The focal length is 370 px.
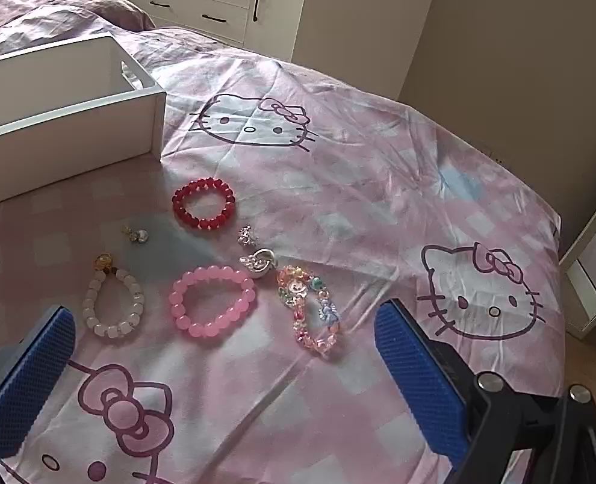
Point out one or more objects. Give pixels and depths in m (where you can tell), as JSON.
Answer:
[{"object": "empty white box", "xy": [45, 158], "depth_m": 0.315}, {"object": "multicoloured bead bracelet", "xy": [307, 315]}, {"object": "red bead bracelet", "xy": [179, 207]}, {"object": "gold charm", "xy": [104, 262], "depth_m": 0.305}, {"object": "pink bead bracelet", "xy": [179, 307]}]

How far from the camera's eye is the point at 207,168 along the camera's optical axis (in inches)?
16.42

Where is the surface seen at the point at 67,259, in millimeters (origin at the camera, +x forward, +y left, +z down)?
(295, 210, 21)

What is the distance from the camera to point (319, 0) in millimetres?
961

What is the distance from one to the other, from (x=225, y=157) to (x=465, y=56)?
0.911 m

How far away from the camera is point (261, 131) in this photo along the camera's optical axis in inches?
18.52

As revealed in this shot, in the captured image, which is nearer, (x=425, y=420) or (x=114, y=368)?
(x=425, y=420)

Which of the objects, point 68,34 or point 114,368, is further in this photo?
point 68,34

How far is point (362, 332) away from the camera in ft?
1.048

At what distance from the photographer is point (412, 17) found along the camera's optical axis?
2.913ft

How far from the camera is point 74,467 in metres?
0.189

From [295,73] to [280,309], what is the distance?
0.464 meters

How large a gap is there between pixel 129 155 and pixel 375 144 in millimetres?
334

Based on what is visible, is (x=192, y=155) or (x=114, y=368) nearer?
(x=114, y=368)

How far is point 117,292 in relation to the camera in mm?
292

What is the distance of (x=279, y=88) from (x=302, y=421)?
485 millimetres

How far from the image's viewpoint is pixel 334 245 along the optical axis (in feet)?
1.230

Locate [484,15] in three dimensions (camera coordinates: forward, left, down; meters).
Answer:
(0.840, -0.587, -0.622)
